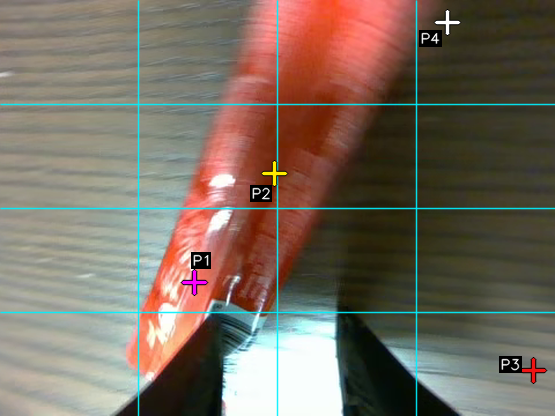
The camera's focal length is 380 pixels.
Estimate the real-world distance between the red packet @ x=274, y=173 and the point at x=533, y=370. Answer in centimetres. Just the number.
7.8
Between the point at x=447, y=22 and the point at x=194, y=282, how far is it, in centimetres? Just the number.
7.9
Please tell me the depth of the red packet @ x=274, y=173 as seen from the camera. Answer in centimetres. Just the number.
8.5
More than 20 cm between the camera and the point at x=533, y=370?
No.
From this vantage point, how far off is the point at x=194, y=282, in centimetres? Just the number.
9.1
